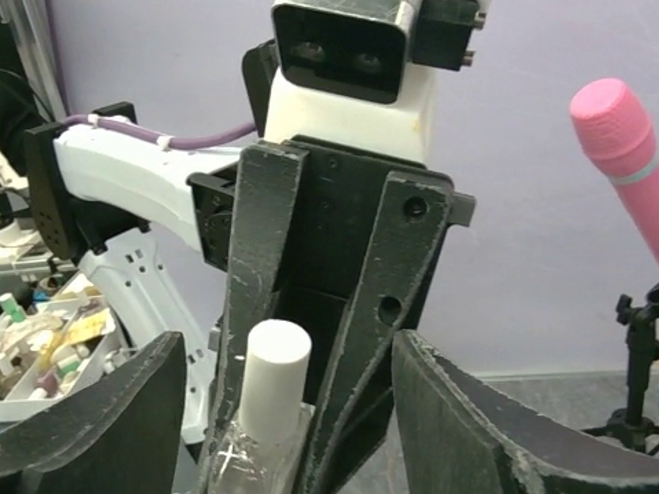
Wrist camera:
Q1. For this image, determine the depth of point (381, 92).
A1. From where the picture was taken, point (381, 92) is about 20.0 centimetres away.

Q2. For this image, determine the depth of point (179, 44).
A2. From where the picture was taken, point (179, 44) is about 69.8 centimetres away.

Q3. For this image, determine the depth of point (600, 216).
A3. From where the picture was taken, point (600, 216) is about 73.9 centimetres away.

